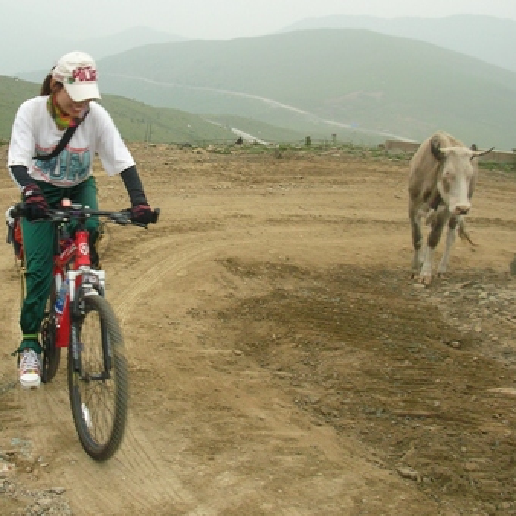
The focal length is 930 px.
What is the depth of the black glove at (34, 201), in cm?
390.0
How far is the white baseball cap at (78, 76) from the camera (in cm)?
402.0
